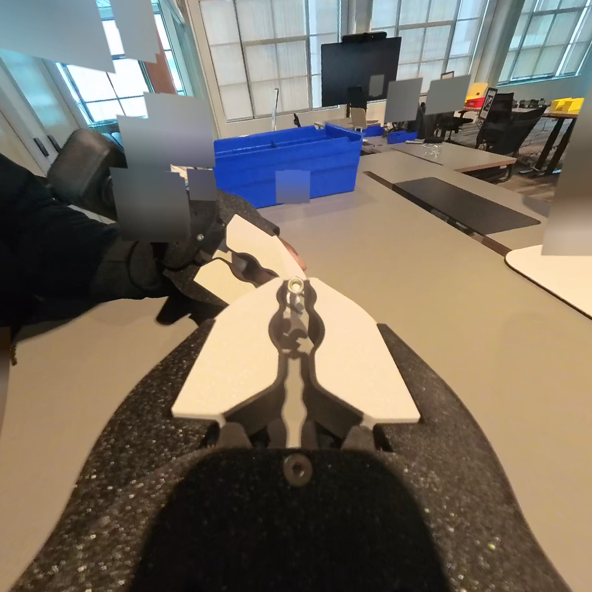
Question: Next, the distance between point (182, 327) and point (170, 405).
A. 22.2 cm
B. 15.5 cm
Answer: A

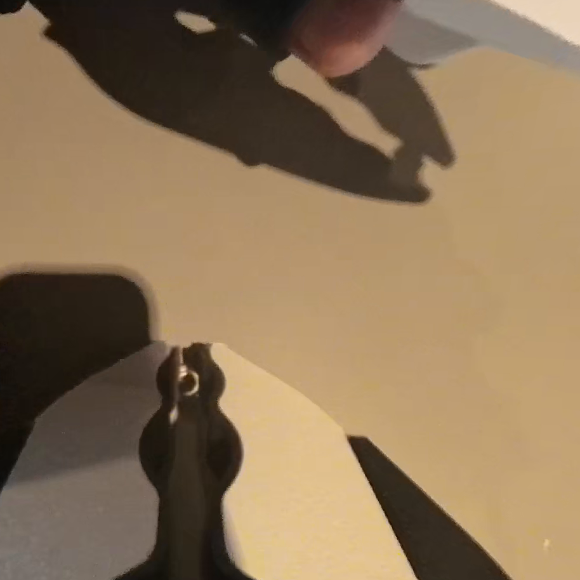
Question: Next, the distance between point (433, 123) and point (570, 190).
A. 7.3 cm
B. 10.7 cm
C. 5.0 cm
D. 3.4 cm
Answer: C

